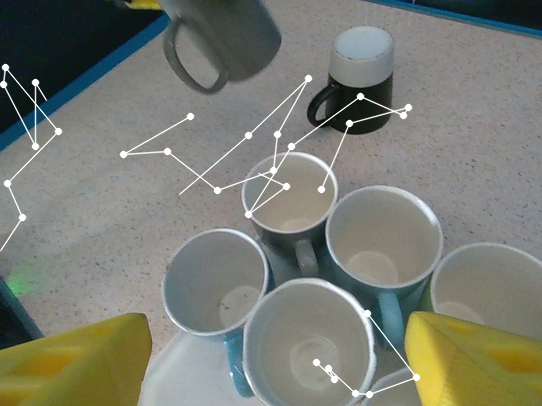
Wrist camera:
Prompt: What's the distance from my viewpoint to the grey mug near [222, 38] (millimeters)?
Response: 290 millimetres

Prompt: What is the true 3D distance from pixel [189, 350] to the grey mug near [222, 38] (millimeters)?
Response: 291 millimetres

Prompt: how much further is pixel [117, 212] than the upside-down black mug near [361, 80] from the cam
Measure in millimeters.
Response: 58 millimetres

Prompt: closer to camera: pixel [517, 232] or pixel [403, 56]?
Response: pixel [517, 232]

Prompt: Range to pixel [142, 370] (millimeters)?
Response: 89 millimetres

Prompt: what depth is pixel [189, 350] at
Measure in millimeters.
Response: 319 millimetres

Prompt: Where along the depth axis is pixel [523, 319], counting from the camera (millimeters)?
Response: 233 millimetres

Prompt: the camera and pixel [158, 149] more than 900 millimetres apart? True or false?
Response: false

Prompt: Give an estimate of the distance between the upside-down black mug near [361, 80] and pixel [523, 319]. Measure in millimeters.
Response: 272 millimetres

